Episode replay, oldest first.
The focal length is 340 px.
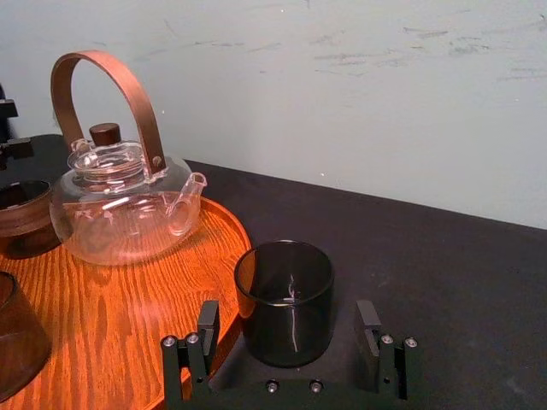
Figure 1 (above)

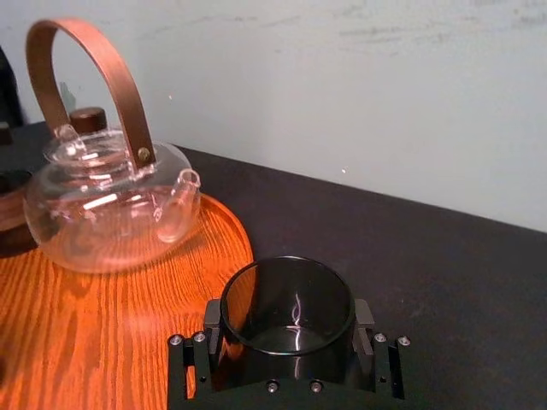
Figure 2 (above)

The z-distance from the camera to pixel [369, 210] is 33.7 centimetres.
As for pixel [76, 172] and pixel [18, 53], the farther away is pixel [18, 53].
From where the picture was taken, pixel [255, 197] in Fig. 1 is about 43.1 centimetres away.
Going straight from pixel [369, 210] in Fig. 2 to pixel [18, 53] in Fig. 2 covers 84.7 centimetres.
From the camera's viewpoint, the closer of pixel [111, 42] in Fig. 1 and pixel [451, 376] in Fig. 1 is pixel [451, 376] in Fig. 1.
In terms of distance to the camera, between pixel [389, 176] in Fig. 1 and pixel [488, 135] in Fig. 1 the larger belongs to pixel [389, 176] in Fig. 1.
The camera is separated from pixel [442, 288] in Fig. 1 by 27.1 centimetres.
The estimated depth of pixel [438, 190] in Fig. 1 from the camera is 37.8 centimetres.
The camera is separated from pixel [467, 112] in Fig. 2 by 29.3 centimetres.
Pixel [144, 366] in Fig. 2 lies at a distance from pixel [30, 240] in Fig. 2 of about 19.6 centimetres.
